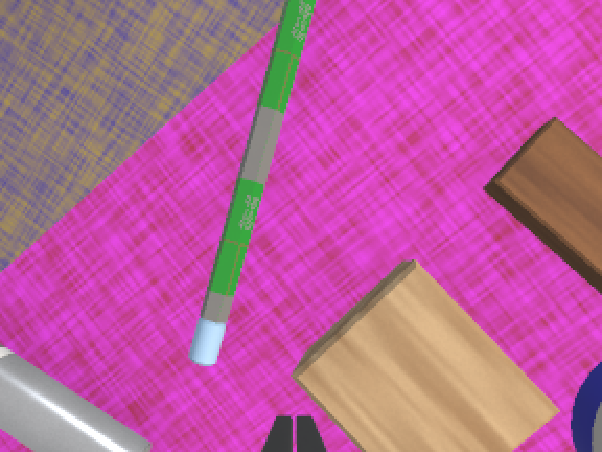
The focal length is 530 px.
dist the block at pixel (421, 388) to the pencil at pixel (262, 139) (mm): 85
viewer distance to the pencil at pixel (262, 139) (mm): 163
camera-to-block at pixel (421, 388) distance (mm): 122
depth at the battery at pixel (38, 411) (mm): 152
